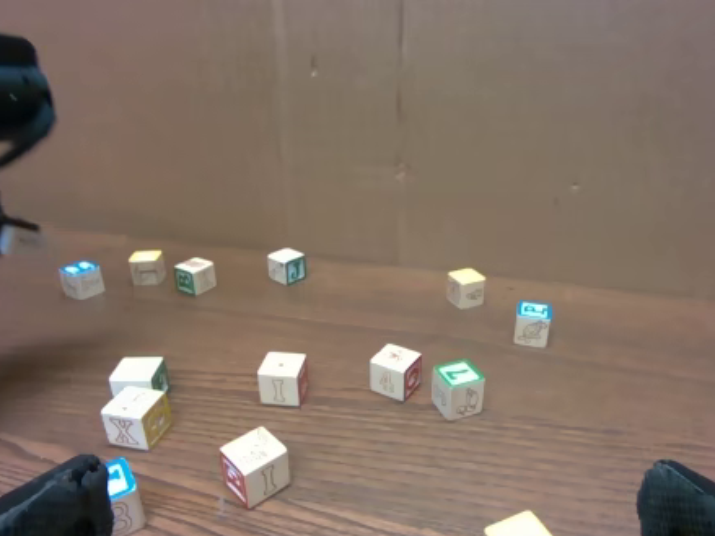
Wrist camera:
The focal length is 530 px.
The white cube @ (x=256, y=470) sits 24 cm from the gripper's fingertips.
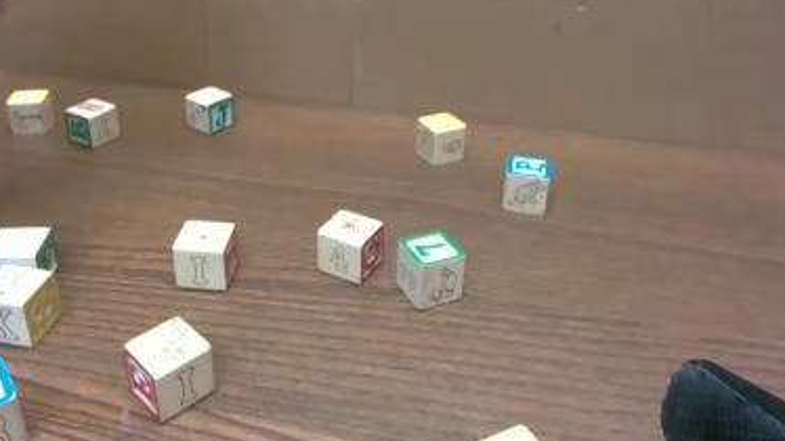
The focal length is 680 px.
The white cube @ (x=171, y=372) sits 24 cm from the gripper's fingertips.
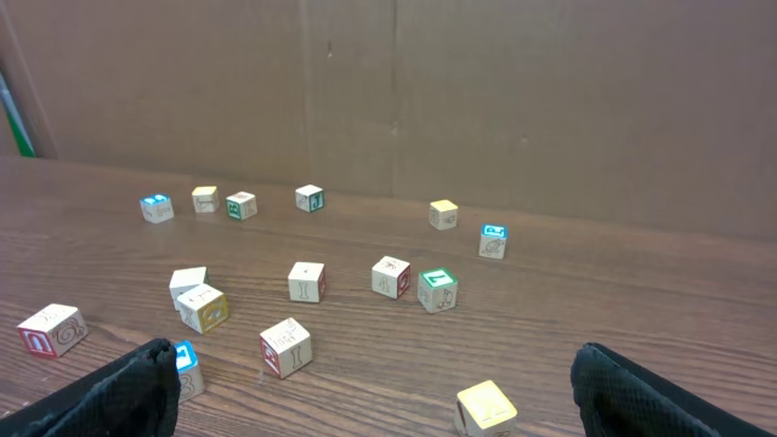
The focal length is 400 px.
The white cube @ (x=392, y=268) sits 31 cm from the gripper's fingertips.
